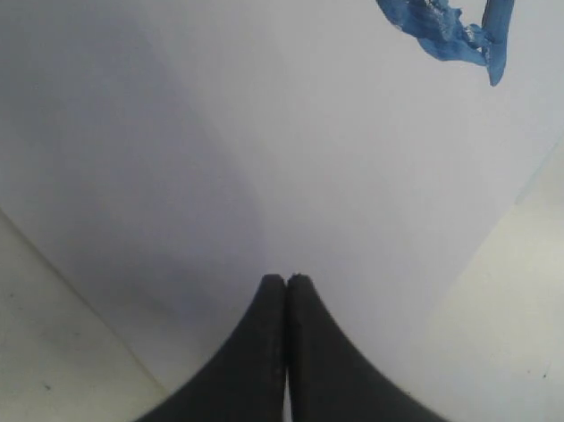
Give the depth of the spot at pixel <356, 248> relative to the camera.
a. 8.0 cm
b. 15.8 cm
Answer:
b
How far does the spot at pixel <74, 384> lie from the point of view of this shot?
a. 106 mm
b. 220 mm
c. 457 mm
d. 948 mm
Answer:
a
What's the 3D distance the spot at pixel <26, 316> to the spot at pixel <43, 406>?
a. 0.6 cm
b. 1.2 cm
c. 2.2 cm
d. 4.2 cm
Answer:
c
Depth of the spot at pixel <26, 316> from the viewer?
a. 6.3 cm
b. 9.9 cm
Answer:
b
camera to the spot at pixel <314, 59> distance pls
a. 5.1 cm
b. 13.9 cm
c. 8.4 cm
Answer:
b
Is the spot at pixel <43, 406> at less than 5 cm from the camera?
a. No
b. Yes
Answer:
a
